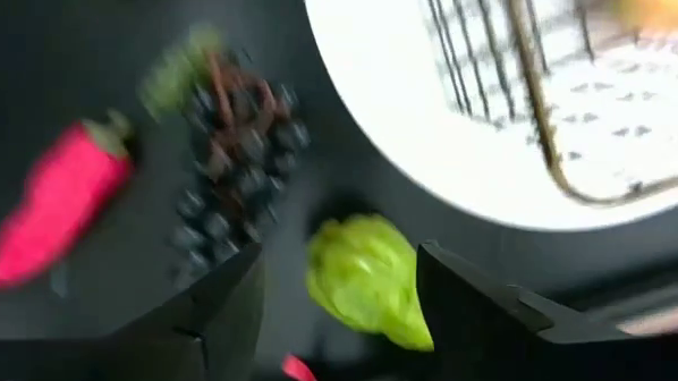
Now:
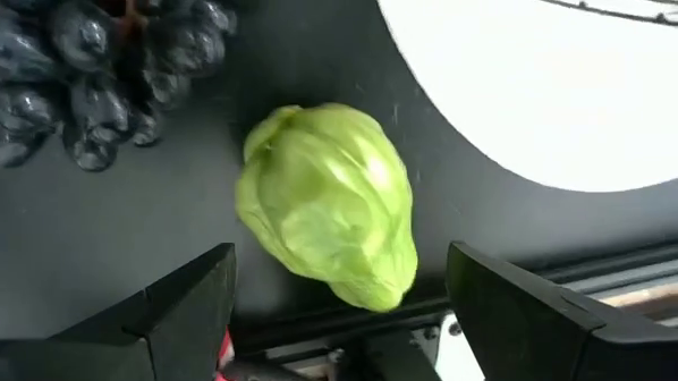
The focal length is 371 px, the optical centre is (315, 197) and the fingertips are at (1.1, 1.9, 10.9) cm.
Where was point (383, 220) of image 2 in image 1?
[396, 286]
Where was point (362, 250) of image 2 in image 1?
[387, 308]
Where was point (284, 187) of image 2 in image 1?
[329, 277]
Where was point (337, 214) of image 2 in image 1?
[364, 288]
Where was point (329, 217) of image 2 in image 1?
[359, 291]
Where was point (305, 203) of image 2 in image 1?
[343, 285]
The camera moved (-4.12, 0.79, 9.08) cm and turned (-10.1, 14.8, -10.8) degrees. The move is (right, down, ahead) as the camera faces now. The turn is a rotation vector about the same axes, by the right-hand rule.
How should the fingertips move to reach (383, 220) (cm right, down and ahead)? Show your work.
In image 1: (396, 286)
Lens distortion: small
Corrected for the turn = (396, 286) rotated by (10.1, -14.8, 10.8) degrees = (287, 222)
Disparity in x = 287 − 383 = -96 px
Pixels from centre = 287 − 315 = -28 px
Depth = (focal length × move right − pixels from centre × move ahead) ÷ disparity = (371 × (-4.12) − (-28) × 9.08) ÷ (-96) = (-1528.52 − (-254.24)) ÷ (-96) = -1274.28 ÷ (-96) = 13.3 cm
Right of the camera = (x − centre x) × depth ÷ focal length = (383 − 315) × 13.3 ÷ 371 = 2.4 cm
Down from the camera = (y − centre y) × depth ÷ focal length = (220 − 197) × 13.3 ÷ 371 = 0.8 cm
Offset = (right, down, depth) − fingertips = (2.4, 0.8, 13.3) − (1.1, 1.9, 10.9) = (1.3, -1.1, 2.4) cm
Between the fingers? no
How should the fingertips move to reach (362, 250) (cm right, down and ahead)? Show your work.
In image 1: (387, 308)
Lens distortion: small
Corrected for the turn = (387, 308) rotated by (10.1, -14.8, 10.8) degrees = (275, 241)
Disparity in x = 275 − 362 = -87 px
Pixels from centre = 275 − 315 = -40 px
Depth = (focal length × move right − pixels from centre × move ahead) ÷ disparity = (371 × (-4.12) − (-40) × 9.08) ÷ (-87) = (-1528.52 − (-363.2)) ÷ (-87) = -1165.32 ÷ (-87) = 13.4 cm
Right of the camera = (x − centre x) × depth ÷ focal length = (362 − 315) × 13.4 ÷ 371 = 1.7 cm
Down from the camera = (y − centre y) × depth ÷ focal length = (250 − 197) × 13.4 ÷ 371 = 1.9 cm
Offset = (right, down, depth) − fingertips = (1.7, 1.9, 13.4) − (1.1, 1.9, 10.9) = (0.6, 0.0, 2.5) cm
Between the fingers? no
